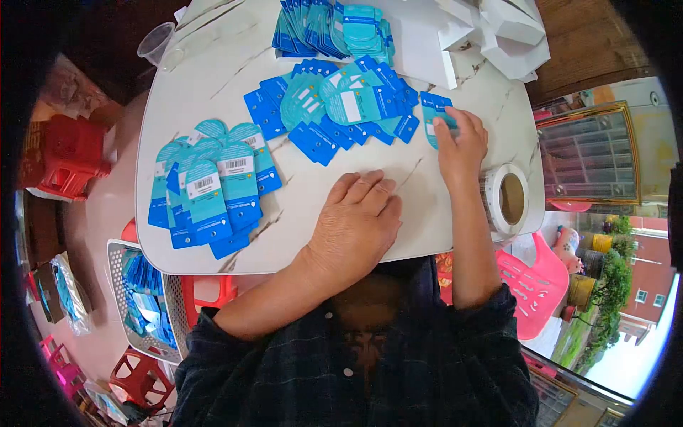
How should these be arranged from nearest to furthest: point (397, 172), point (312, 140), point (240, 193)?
1. point (240, 193)
2. point (312, 140)
3. point (397, 172)

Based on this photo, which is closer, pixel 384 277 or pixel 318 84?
pixel 318 84

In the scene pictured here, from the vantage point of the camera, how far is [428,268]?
14.23 inches

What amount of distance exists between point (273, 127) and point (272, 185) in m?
0.070

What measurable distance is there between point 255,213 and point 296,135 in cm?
10.0

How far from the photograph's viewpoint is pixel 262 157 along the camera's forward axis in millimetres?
232

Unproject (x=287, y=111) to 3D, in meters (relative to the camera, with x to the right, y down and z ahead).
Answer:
(-0.074, -0.123, 0.226)

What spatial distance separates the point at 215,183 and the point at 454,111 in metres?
0.335

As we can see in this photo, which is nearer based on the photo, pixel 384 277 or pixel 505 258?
pixel 384 277

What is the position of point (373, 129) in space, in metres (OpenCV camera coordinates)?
(0.027, -0.113, 0.264)

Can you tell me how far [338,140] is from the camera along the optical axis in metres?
0.254

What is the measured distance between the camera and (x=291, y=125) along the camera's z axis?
23.1 centimetres

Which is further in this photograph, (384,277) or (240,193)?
(384,277)

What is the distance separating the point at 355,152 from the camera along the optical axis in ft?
0.864

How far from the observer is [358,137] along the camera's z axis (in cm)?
26.0

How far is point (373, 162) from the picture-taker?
272mm

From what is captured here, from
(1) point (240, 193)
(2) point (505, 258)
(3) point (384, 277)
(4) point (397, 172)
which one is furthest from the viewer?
(2) point (505, 258)

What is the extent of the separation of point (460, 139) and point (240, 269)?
0.328 m

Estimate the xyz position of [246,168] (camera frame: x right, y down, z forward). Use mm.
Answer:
(-119, -56, 224)

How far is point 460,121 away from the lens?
263 mm

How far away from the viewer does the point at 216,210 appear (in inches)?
8.24

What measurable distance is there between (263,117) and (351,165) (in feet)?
0.411

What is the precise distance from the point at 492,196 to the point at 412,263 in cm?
18.3
